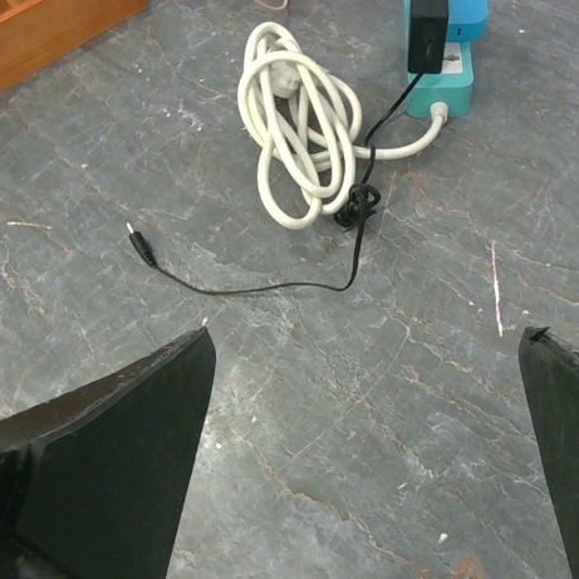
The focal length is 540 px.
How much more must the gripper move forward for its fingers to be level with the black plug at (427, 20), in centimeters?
28.1 cm.
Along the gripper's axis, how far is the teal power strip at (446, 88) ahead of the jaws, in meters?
0.278 m.
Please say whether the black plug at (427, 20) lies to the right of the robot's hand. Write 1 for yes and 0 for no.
1
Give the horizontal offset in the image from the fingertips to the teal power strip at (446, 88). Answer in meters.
0.056 m to the right.
